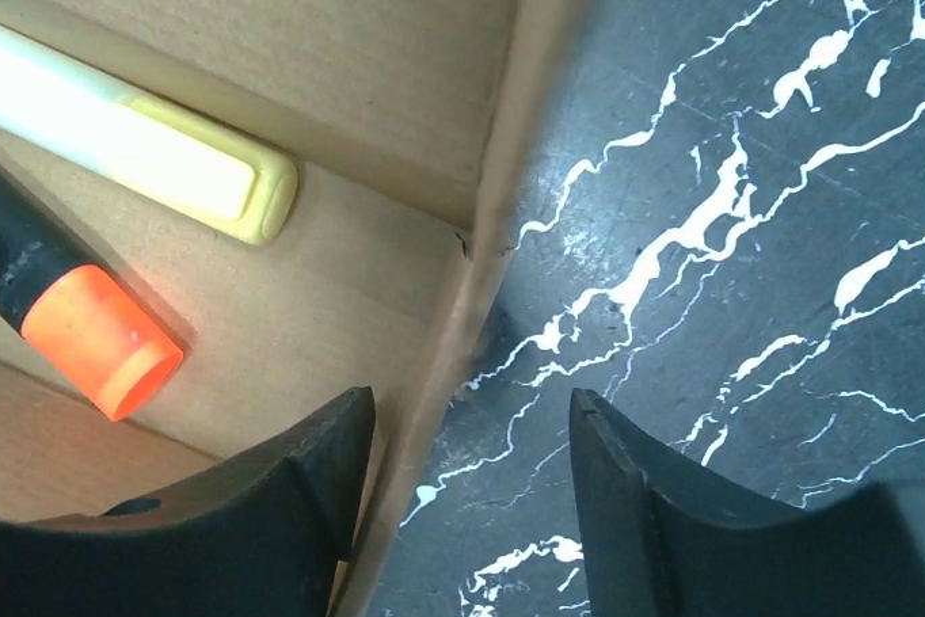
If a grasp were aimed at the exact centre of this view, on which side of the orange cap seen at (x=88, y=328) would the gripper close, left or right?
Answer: right
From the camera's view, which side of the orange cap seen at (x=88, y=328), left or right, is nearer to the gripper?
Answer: right
